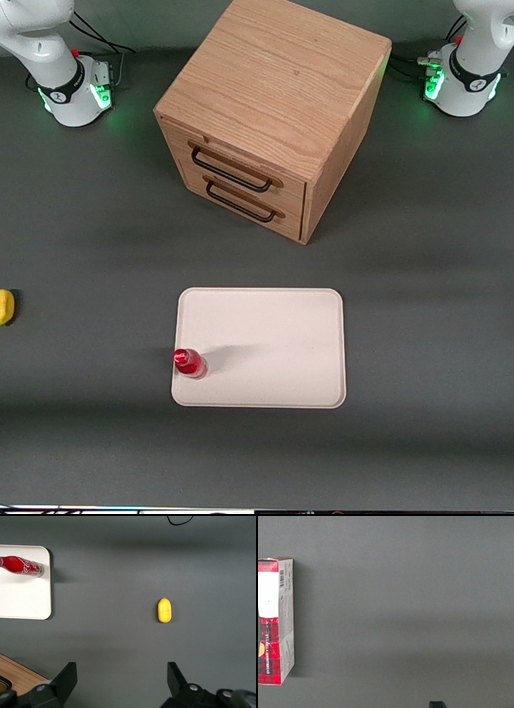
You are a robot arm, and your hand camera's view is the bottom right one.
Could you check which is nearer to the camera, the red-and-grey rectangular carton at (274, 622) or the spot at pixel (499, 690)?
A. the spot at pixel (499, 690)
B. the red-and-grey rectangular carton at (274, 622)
B
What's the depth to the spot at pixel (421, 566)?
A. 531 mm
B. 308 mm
A
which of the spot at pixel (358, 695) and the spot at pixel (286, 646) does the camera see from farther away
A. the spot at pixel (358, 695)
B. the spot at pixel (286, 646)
A
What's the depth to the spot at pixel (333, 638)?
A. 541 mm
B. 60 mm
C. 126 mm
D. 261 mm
A
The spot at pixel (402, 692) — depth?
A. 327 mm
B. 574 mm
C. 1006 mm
B
